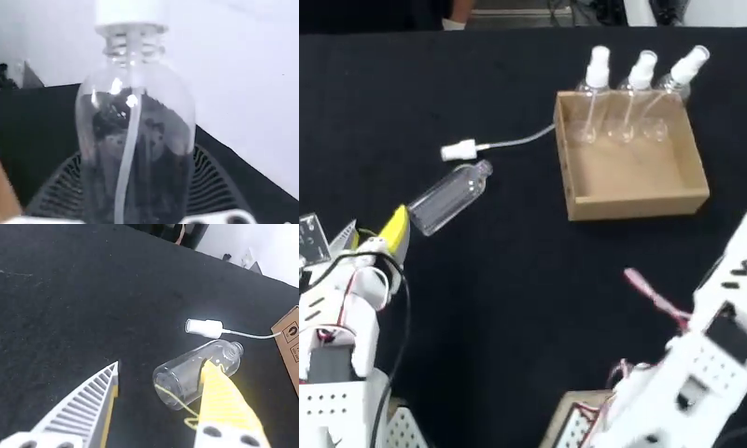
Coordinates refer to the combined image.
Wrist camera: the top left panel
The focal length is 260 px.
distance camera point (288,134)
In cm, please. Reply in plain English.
In this image, the depth of point (288,134) is roughly 40.3 centimetres.
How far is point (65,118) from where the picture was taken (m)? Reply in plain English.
The range from the camera to point (65,118) is 0.395 metres.
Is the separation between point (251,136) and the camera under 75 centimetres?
yes
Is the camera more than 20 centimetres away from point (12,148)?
yes
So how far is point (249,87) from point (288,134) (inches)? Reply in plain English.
Point (249,87) and point (288,134) sit about 3.8 inches from each other.
